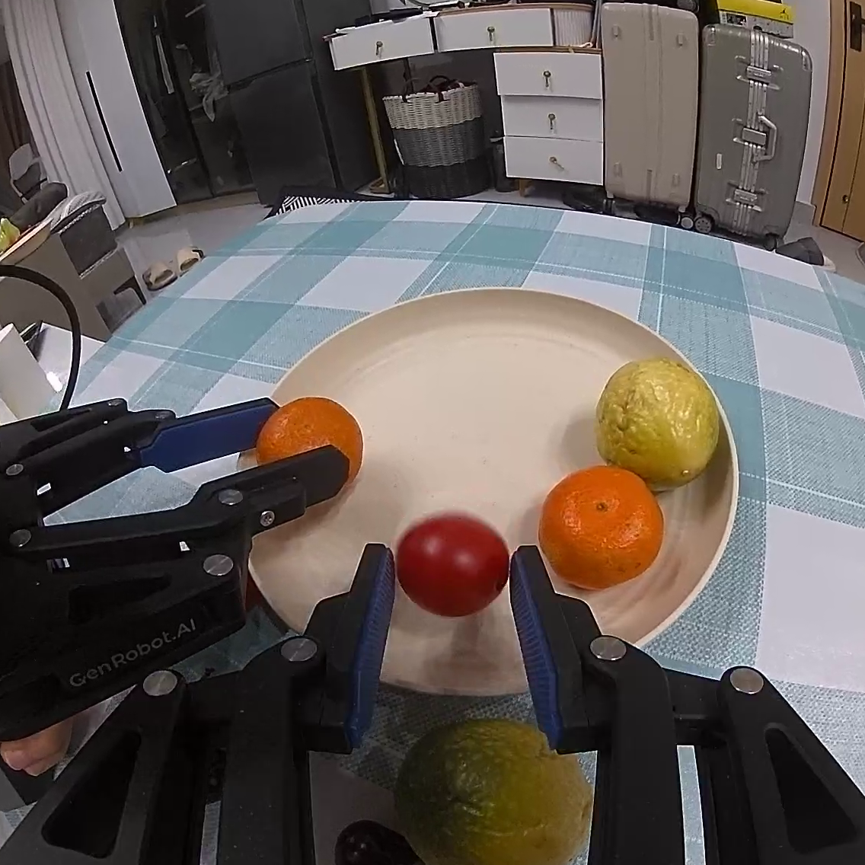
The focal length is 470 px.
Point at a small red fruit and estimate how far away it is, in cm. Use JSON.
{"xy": [451, 565], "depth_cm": 11.8}
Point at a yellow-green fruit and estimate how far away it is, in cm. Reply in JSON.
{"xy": [657, 423], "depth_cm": 15.2}
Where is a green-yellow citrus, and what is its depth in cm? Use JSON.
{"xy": [492, 799], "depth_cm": 8.4}
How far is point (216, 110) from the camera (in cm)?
178.6
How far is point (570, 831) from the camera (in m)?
0.082
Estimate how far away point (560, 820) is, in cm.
8.2
